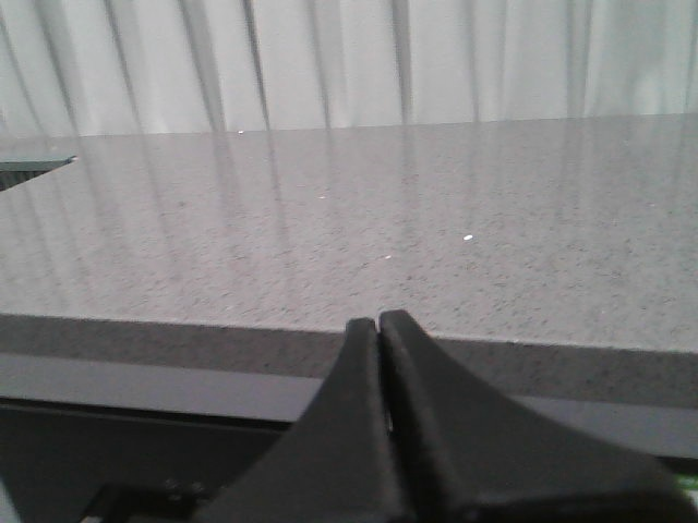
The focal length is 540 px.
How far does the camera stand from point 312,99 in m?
0.894

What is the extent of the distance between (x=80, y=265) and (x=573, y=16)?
28.86 inches

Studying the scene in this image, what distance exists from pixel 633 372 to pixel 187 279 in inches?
12.12

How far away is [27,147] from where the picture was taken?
96.2 centimetres

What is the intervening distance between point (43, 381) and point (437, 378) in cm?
42.4

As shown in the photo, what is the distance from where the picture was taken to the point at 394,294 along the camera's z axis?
0.367 meters

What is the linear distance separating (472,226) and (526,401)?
18.2 cm

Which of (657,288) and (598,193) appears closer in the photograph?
(657,288)

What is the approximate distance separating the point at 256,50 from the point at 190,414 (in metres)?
0.648

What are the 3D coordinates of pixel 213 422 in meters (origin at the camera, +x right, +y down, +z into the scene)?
(-0.091, 0.139, 0.401)

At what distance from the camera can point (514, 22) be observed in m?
0.788

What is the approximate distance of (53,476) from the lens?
0.473 m

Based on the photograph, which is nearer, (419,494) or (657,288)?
(419,494)

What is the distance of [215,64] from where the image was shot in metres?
0.909

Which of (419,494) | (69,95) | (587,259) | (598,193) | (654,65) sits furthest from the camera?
(69,95)

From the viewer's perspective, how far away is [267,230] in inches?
19.73

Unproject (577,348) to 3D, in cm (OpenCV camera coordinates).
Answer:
(13.4, 6.3, 30.0)

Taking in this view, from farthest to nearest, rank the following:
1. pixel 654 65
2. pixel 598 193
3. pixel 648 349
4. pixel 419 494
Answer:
1. pixel 654 65
2. pixel 598 193
3. pixel 648 349
4. pixel 419 494

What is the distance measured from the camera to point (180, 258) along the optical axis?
45.7cm

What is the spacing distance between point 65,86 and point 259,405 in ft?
2.762

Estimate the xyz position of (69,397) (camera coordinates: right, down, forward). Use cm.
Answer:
(-20.7, 12.6, 42.1)

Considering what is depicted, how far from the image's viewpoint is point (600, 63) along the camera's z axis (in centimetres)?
78.9
